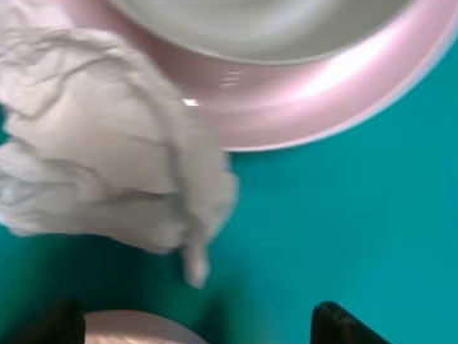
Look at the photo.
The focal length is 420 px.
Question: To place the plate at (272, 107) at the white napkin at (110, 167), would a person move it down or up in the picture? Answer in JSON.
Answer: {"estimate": "down"}

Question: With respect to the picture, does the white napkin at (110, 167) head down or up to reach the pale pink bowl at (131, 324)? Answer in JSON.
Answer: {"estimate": "down"}

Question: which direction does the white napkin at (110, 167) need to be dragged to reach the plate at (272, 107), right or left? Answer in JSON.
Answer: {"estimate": "right"}

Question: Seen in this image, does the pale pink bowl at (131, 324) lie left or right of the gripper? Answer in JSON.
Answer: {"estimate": "left"}

